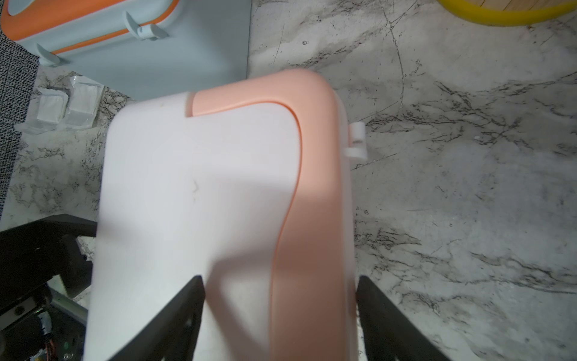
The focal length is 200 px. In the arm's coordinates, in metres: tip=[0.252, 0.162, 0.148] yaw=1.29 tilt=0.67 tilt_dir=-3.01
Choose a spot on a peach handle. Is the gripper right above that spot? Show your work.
Peach handle: pixel (312, 187)
Spot straight below the gripper: (282, 290)
Gap right in the image ≈ 0.016 m
Gap up in the image ≈ 0.044 m
Image right, in the arm's axes = (cos(yaw), sin(yaw)) = (cos(1.29), sin(1.29)) = (0.277, 0.961)
Image up, in the arm's axes = (-sin(yaw), cos(yaw)) = (-0.961, 0.277)
Move = gap right * image right + gap up * image up = 0.016 * (0.277, 0.961) + 0.044 * (-0.961, 0.277) = (-0.038, 0.028) m
New position = tip + move = (0.252, 0.162) + (-0.038, 0.028) = (0.214, 0.190) m
Length of the move = sqrt((-0.038)^2 + 0.028^2) = 0.047 m
Lined up (within 0.02 m)? 0.047 >= 0.02, so no
